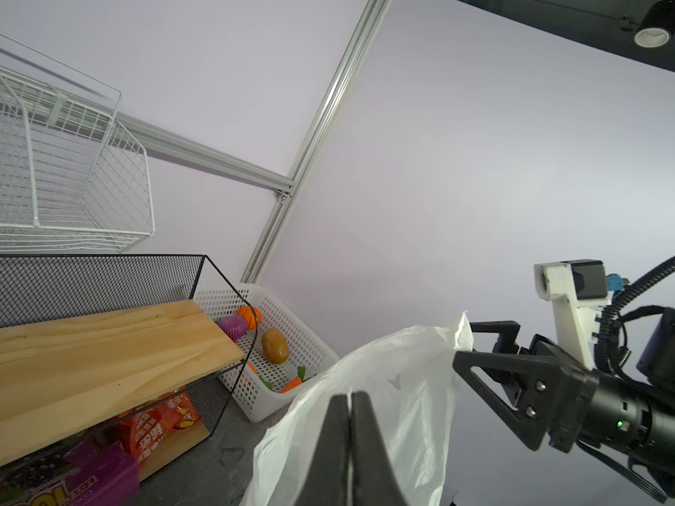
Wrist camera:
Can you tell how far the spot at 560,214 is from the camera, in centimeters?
It's 57.5 cm away.
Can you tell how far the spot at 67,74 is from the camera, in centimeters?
It's 34.5 cm away.
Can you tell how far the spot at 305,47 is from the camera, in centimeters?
It's 61.5 cm away.
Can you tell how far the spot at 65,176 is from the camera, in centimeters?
It's 39.9 cm away.
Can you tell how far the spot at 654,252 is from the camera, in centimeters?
It's 51.7 cm away.
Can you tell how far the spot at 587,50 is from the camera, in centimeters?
It's 55.9 cm away.
